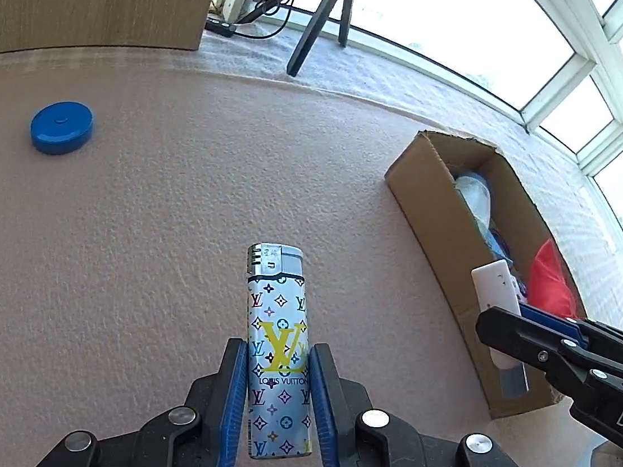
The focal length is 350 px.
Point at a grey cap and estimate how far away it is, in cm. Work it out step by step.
Position in the image: (268, 258)
Edge pixels: (247, 260), (301, 259)
Apparent size = √((301 - 247)² + (260 - 259)²) = 54 px
Real size ≈ 2.0 cm
Depth = focal length × real size / apparent size = 350 × 2.0 / 54 = 13.0 cm
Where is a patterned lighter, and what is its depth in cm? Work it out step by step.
Position in the image: (277, 314)
Edge pixels: (248, 351), (308, 350)
Apparent size = √((308 - 248)² + (351 - 350)²) = 60 px
Real size ≈ 1.9 cm
Depth = focal length × real size / apparent size = 350 × 1.9 / 60 = 11.1 cm
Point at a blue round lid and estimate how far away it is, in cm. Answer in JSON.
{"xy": [62, 126], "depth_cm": 20.0}
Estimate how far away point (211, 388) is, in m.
0.087
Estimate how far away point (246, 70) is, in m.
0.338
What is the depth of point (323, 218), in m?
0.263
